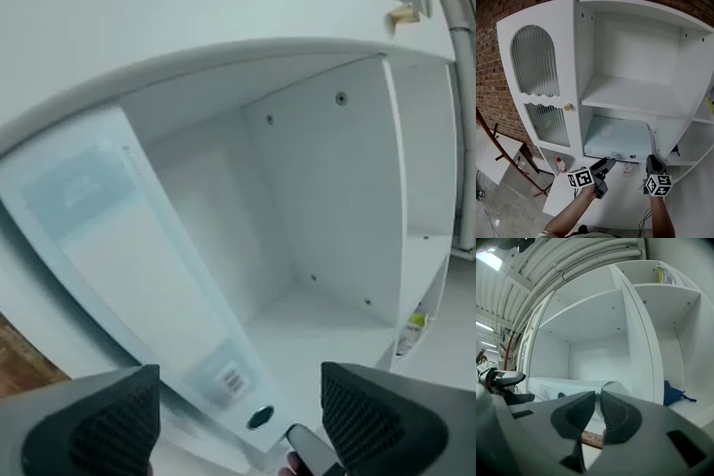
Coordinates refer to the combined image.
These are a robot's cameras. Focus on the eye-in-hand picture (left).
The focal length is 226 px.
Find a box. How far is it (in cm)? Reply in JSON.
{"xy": [116, 256], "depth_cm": 8.6}
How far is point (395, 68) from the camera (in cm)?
32.8
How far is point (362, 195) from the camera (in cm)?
25.9
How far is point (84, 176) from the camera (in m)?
0.072
